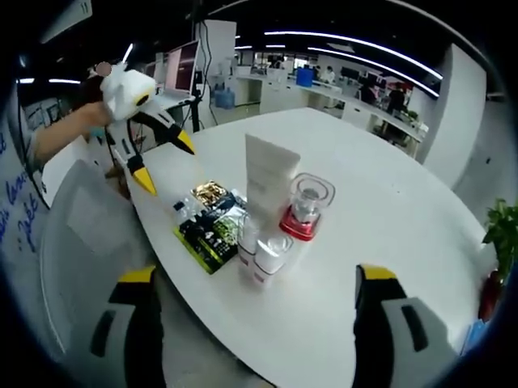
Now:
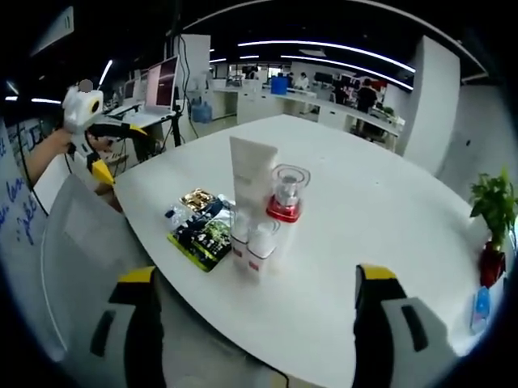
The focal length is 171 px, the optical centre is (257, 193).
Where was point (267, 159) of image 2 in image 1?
[287, 166]
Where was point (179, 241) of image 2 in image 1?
[185, 237]
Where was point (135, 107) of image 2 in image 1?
[156, 90]
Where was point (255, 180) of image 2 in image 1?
[271, 188]
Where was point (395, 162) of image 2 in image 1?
[415, 170]
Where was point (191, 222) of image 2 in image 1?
[200, 217]
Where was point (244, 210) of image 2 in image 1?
[254, 221]
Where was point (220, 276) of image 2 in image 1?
[224, 279]
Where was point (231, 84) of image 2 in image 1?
[256, 72]
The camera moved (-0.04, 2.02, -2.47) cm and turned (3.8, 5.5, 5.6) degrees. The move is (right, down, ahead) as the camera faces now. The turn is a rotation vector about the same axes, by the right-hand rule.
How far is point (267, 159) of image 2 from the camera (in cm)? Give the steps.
Match in image 1: (287, 166)
Lens distortion: small
With the camera's turn undone = (287, 166) rotated by (-3.8, -5.5, -5.6) degrees = (268, 176)
Parallax in y = 176 − 159 = 17 px
Pixels from centre = 176 − 193 = -17 px
Depth = (focal length × move down − pixels from centre × move ahead) / parallax = (171 × 2.02 − (-17) × (-2.47)) / 17 = (345.42 − 41.99) / 17 = 303.43 / 17 = 17.8 cm
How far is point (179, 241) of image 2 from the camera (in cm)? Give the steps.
Match in image 1: (185, 237)
Lens distortion: too large to triangulate
Estimated depth ≈ 28.0 cm
